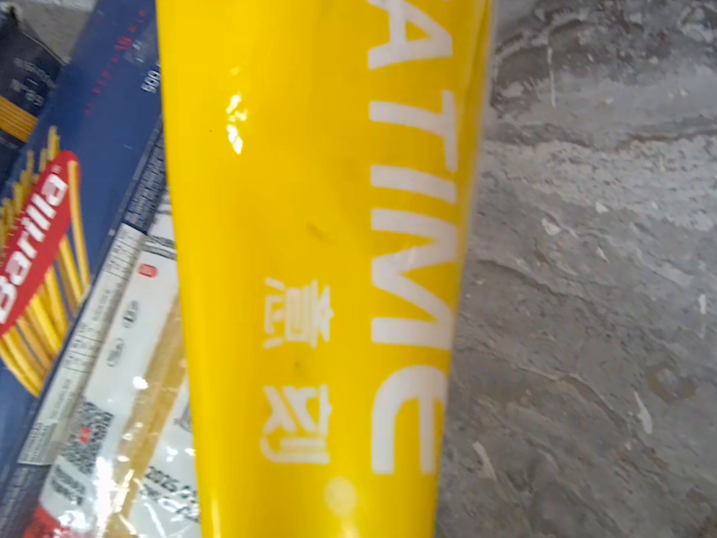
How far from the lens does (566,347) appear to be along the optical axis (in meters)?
0.188

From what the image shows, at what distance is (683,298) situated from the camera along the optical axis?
0.186 m

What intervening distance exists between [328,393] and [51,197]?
0.187 meters

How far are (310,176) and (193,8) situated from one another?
0.104ft

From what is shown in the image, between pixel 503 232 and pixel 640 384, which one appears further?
pixel 503 232

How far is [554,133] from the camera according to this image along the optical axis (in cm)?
20.9

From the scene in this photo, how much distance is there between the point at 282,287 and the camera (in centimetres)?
6.5

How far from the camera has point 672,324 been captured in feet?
0.605

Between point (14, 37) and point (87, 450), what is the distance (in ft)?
0.569

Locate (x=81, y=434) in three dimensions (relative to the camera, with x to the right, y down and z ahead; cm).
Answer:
(-10.9, 6.0, 18.0)

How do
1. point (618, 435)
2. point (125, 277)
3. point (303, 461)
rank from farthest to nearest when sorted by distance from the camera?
point (125, 277)
point (618, 435)
point (303, 461)

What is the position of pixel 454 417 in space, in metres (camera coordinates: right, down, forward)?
(0.034, 0.052, 0.187)

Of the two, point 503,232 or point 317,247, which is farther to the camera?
point 503,232

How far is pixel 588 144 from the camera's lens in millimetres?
206

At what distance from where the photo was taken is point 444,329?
7.0 centimetres

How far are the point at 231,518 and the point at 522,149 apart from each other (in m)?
0.186

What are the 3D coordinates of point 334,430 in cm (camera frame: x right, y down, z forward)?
(-0.4, 1.9, 6.3)

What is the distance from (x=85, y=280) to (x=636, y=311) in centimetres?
21.2

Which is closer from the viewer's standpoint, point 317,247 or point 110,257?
point 317,247

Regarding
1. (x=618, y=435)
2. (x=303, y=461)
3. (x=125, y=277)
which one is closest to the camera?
(x=303, y=461)

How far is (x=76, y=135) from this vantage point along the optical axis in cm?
20.1

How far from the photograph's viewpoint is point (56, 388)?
0.612 feet

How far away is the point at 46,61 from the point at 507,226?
226 mm
